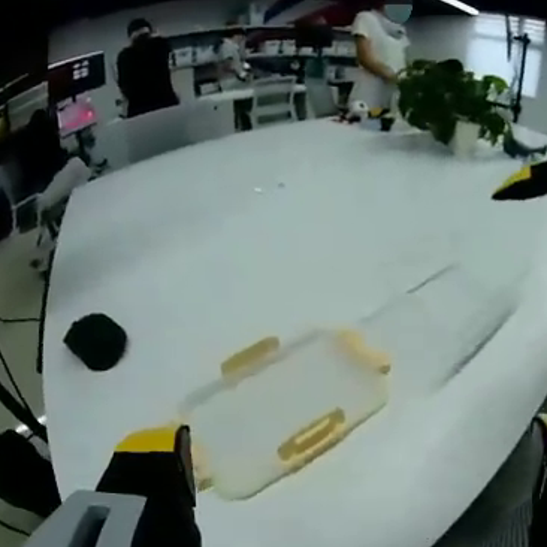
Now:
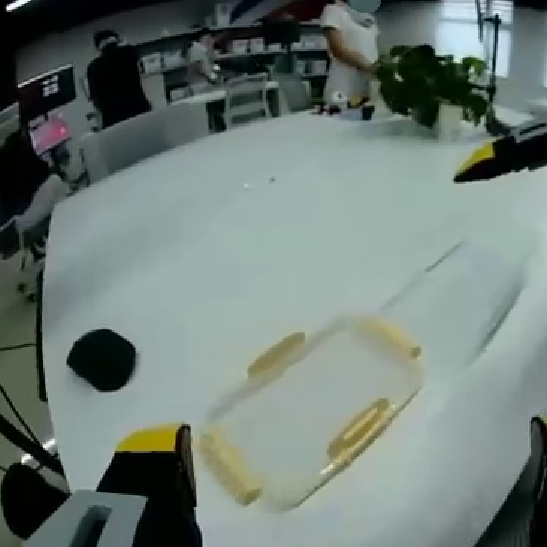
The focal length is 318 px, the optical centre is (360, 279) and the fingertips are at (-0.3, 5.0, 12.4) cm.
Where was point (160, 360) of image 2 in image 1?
[149, 348]
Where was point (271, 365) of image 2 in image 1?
[243, 365]
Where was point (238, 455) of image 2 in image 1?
[198, 445]
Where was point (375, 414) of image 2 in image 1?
[329, 425]
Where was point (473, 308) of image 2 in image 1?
[450, 331]
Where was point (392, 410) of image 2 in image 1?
[349, 423]
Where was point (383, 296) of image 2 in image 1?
[361, 312]
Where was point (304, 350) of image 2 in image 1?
[278, 355]
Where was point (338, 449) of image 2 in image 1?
[289, 451]
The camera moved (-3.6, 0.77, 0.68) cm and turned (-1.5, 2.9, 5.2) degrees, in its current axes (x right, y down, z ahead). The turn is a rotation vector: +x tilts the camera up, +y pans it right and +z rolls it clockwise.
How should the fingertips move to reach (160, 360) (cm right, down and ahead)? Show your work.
Match in image 1: (149, 348)
Lens distortion: too large to triangulate
Estimated depth ≈ 27.0 cm
Right of the camera ≈ -20.4 cm
Down from the camera ≈ 8.3 cm
From the fingertips = (right, down, depth) - fingertips = (-20.4, 8.3, 27.0) - (-0.3, 5.0, 12.4) = (-20.1, 3.3, 14.6) cm
Is that point where the fingertips would close? no
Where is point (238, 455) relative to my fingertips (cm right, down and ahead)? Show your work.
Match in image 1: (198, 445)
Lens distortion: too large to triangulate
Estimated depth ≈ 20.8 cm
Right of the camera ≈ -9.6 cm
Down from the camera ≈ 13.8 cm
From the fingertips = (right, down, depth) - fingertips = (-9.6, 13.8, 20.8) - (-0.3, 5.0, 12.4) = (-9.3, 8.8, 8.4) cm
Is that point where the fingertips would close? no
